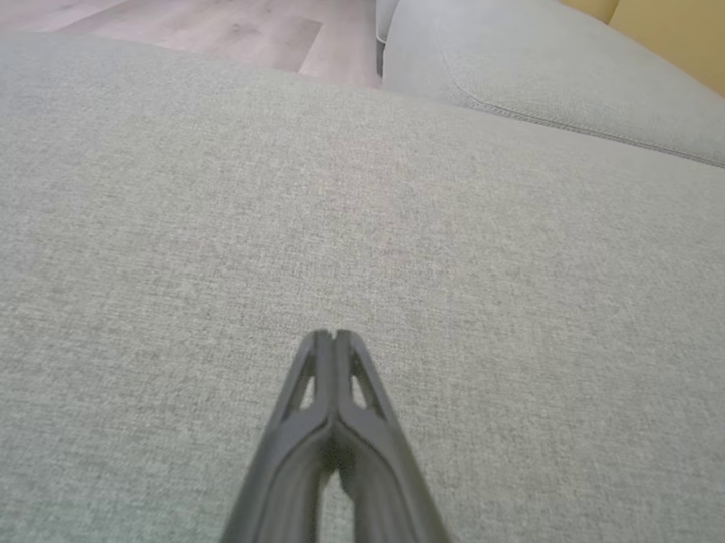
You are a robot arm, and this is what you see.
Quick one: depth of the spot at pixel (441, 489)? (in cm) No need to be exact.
14 cm
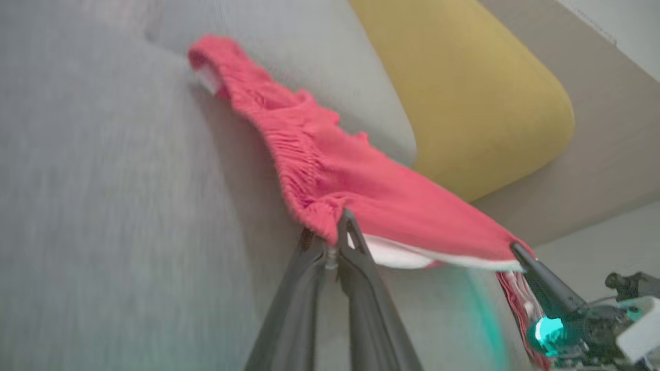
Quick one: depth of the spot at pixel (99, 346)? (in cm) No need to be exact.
8 cm
